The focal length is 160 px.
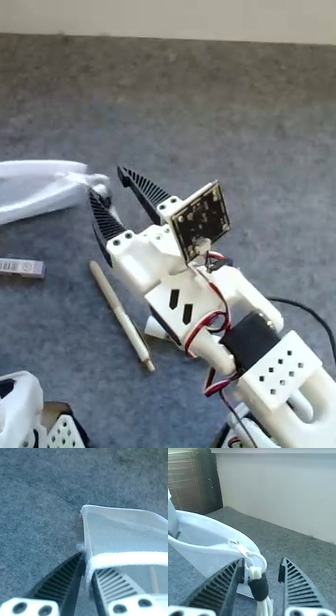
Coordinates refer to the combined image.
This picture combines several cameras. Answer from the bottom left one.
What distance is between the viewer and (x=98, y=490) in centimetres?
30.1

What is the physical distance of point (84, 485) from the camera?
303 mm

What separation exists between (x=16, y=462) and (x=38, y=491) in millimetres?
72

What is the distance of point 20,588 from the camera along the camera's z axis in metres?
0.29

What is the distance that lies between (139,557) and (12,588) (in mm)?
266

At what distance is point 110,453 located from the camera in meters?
0.31

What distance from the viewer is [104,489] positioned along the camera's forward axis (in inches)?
11.83

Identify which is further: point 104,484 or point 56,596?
point 104,484

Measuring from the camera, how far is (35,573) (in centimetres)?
29.4

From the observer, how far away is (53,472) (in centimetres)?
30.8

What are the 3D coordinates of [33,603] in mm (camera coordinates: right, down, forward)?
(-24, 34, 76)

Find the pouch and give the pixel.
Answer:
[134,536]

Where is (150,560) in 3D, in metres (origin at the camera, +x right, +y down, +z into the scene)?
(0.044, 0.018, 0.102)

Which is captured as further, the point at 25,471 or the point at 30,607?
the point at 25,471

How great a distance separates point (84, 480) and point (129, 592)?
0.26 metres

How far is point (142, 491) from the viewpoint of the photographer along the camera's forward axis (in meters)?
0.30

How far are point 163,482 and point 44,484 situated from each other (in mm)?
227
